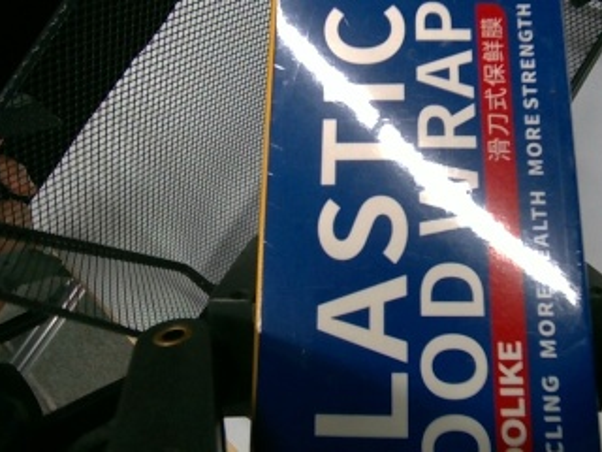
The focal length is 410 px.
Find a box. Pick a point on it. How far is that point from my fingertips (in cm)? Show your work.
Where the fingertips would meet: at (396, 249), depth ≈ 11.2 cm
Box: at (424, 353), depth ≈ 6.9 cm
Ahead = object depth − fingertip depth = 6.9 − 11.2 = -4.3 cm
Right of the fingertips ≈ 0.1 cm
Down from the fingertips ≈ 1.5 cm
Straight-line distance = √(ahead² + right² + down²) = √((-4.3)² + 0.1² + 1.5²) = 4.6 cm
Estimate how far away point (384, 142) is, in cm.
7.6
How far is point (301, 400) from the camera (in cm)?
6.9
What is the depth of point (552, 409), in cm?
6.6
